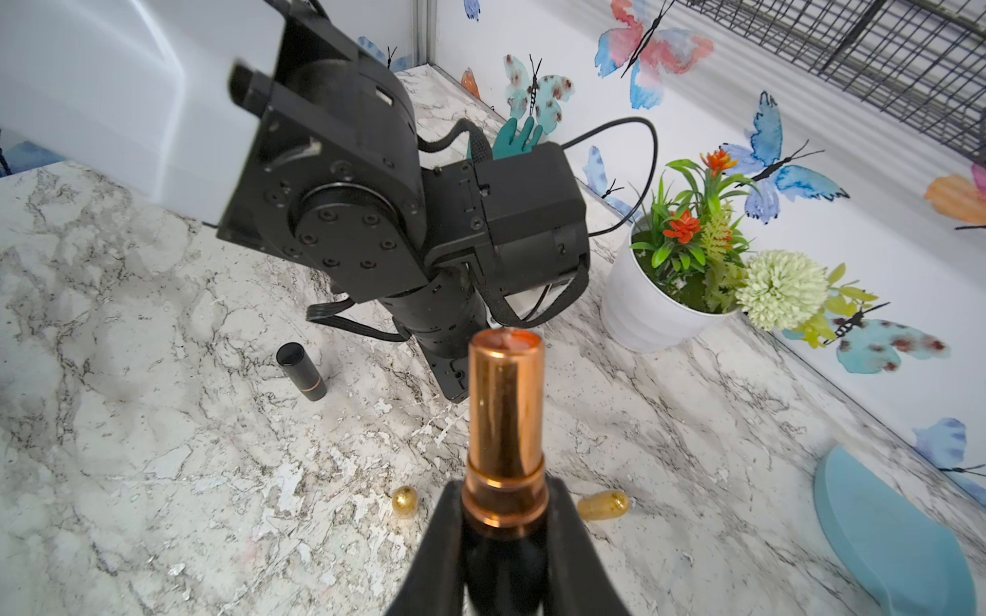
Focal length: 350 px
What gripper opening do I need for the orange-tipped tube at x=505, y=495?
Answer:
1.5 centimetres.
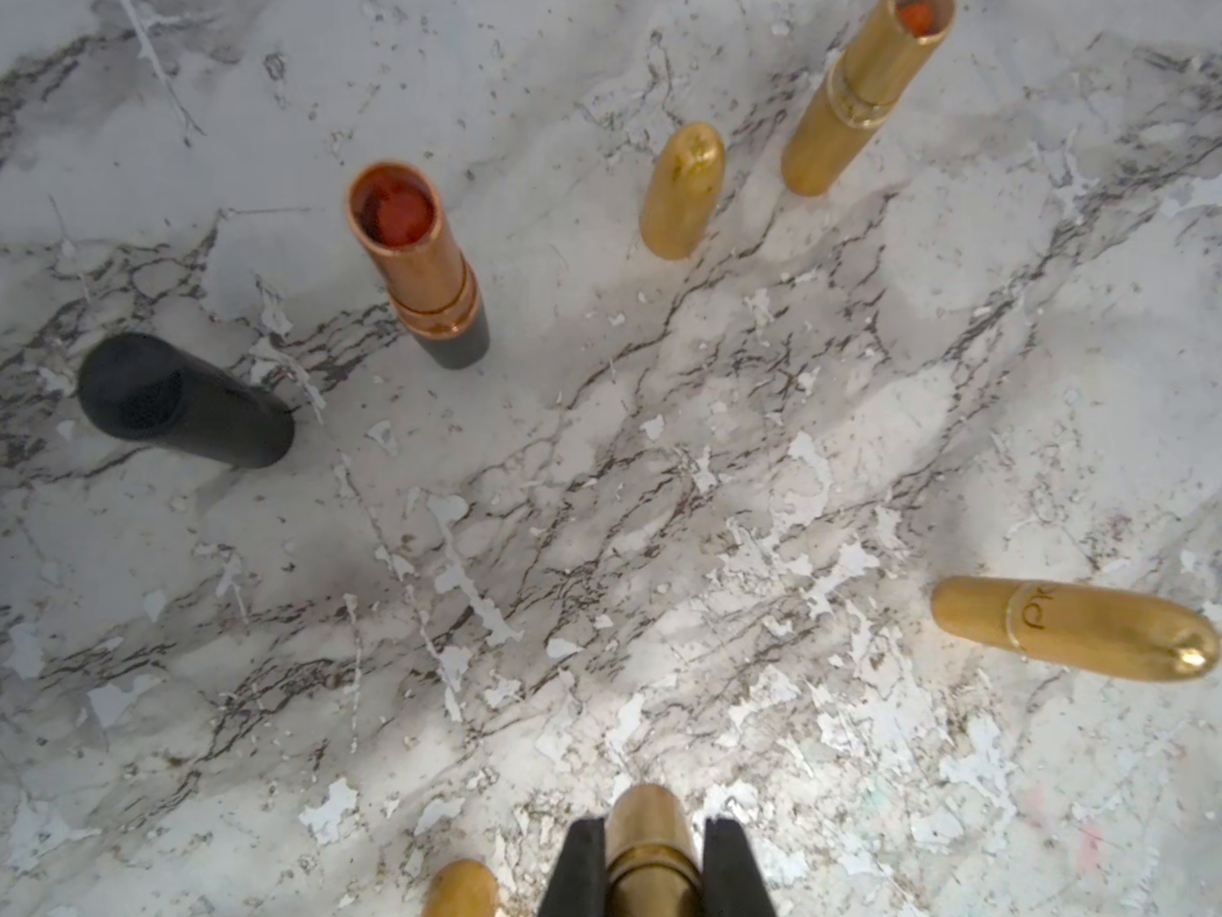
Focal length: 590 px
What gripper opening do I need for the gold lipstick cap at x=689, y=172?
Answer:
1.8 centimetres.
